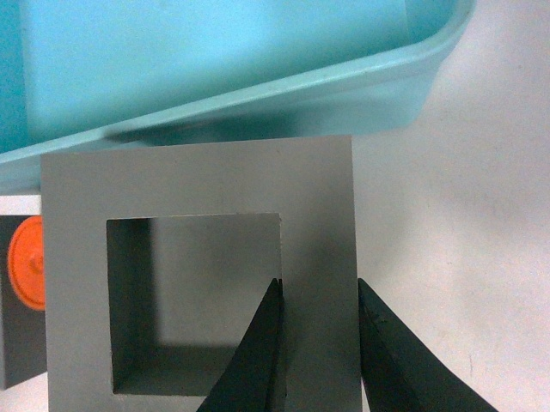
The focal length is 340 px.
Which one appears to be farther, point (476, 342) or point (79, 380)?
point (476, 342)

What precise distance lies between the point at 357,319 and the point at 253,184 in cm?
4.4

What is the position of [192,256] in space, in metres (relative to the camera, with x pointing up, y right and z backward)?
(-0.015, -0.027, -0.111)

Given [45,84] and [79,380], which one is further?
[45,84]

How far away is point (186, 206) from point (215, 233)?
0.019 meters

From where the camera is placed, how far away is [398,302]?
7.17 inches

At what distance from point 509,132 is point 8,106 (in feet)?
1.111

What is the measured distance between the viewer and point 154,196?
95 millimetres

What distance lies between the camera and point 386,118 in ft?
0.497

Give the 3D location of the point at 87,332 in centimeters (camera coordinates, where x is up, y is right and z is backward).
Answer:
(-3.5, -5.3, -9.5)

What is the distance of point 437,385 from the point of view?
6.1 centimetres

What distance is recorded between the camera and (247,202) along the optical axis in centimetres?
9.1

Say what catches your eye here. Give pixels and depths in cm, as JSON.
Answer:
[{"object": "blue box", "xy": [257, 93], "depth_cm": 10.3}]

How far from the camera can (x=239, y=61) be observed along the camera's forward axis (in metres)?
0.214

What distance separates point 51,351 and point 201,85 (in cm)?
17.8

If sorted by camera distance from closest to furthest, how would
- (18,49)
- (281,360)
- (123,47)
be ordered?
(281,360), (123,47), (18,49)

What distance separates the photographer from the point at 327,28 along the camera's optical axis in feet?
0.633

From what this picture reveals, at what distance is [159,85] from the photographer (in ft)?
0.781
